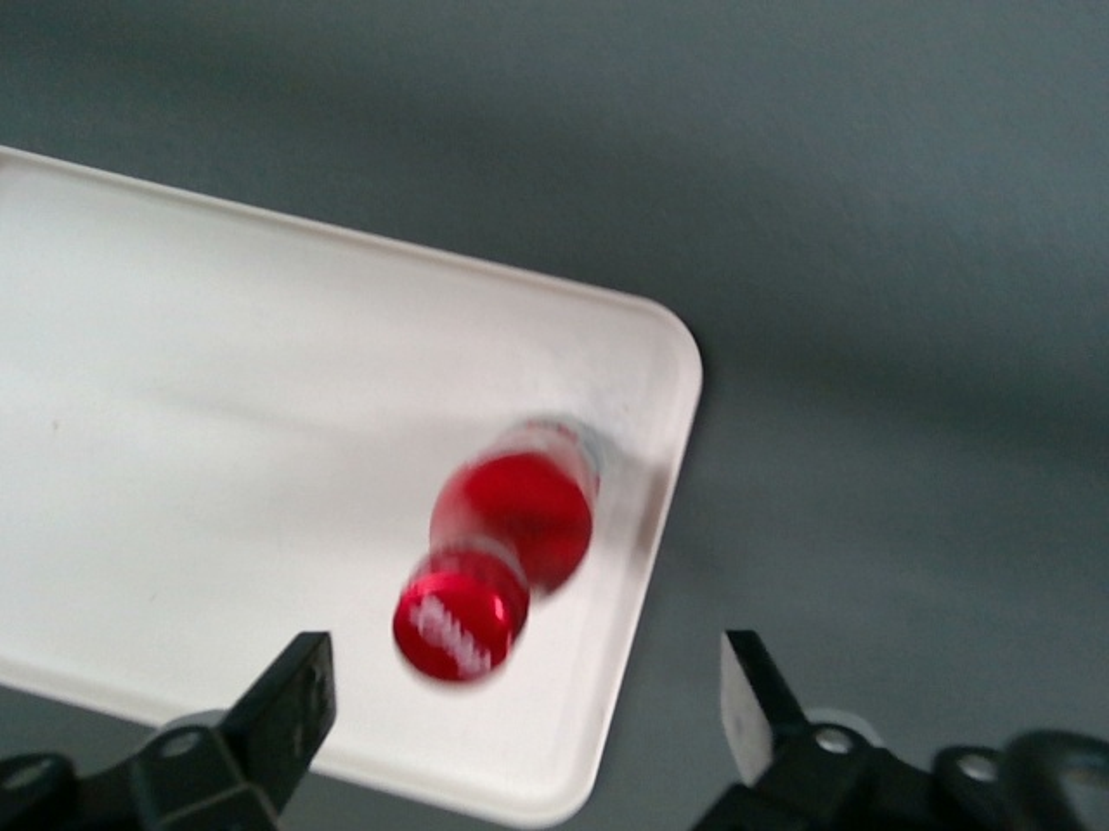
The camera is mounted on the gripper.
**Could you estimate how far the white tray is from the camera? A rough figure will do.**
0.33 m

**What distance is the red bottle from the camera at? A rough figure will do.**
0.19 m

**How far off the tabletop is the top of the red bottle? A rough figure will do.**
0.18 m

